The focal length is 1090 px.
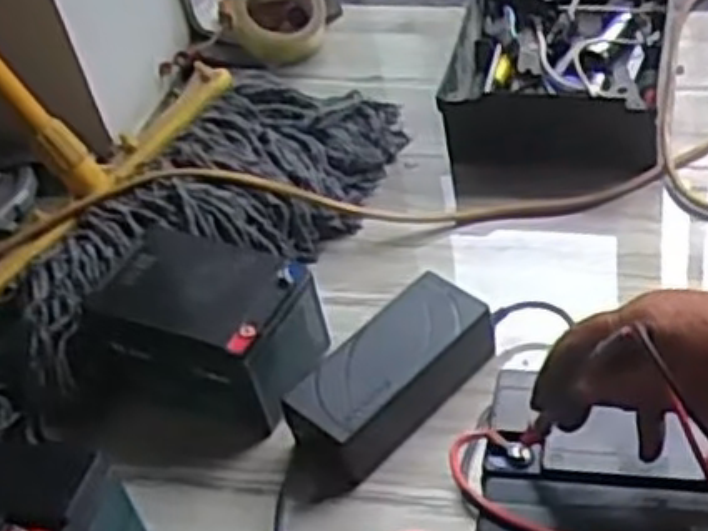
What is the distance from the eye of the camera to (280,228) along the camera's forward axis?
0.99 m

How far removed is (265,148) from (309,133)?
52mm

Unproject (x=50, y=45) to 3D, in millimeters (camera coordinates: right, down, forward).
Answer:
(-279, -207, 1061)

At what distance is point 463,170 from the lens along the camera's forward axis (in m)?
1.05

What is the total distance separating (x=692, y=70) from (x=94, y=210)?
623 millimetres

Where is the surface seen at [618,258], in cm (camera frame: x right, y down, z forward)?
(23.4, -0.5, 94.1)

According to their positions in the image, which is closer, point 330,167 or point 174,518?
point 174,518

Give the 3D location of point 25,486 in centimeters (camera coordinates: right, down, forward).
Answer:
(-18.8, 12.8, 67.7)

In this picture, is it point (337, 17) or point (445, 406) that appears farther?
point (337, 17)

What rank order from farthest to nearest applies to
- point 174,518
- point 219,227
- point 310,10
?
point 310,10
point 219,227
point 174,518

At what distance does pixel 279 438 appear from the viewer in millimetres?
871

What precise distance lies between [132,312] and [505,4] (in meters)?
0.56

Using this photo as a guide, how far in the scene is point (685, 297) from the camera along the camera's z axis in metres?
0.50

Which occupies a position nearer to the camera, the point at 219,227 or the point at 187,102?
the point at 219,227

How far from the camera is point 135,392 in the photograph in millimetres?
911

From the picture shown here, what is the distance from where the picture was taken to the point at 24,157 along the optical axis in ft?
3.82

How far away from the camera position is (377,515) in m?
0.81

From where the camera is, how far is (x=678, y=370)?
1.584 feet

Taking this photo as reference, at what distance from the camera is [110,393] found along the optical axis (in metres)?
0.91

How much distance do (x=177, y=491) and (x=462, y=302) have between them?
258 mm

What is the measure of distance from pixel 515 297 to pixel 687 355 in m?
0.50

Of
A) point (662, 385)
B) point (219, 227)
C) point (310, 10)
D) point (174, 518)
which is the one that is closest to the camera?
point (662, 385)

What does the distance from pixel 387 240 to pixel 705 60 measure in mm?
422
